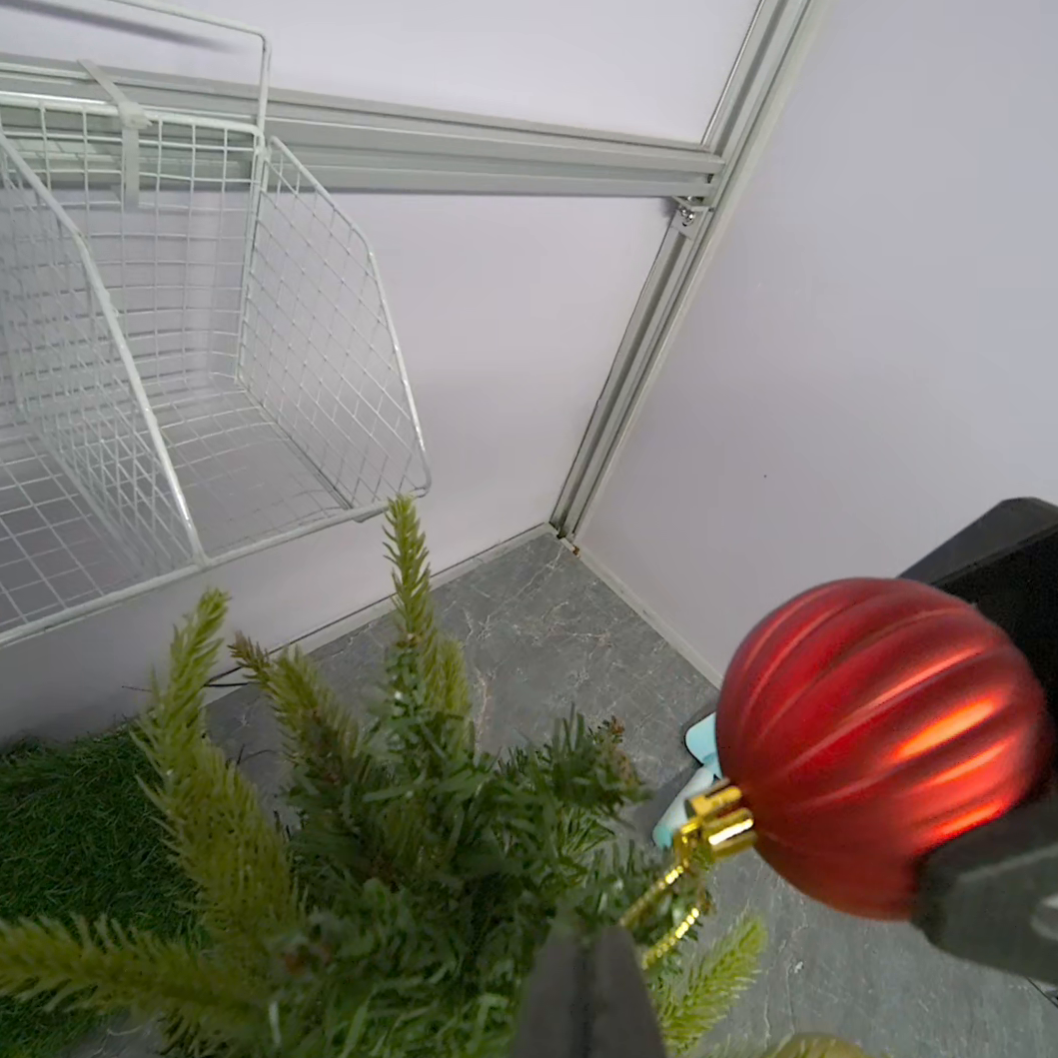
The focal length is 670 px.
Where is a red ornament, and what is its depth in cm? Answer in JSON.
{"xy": [884, 734], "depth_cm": 9.9}
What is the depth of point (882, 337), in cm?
58.3
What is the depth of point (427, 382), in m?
0.533
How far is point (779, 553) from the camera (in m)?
0.700
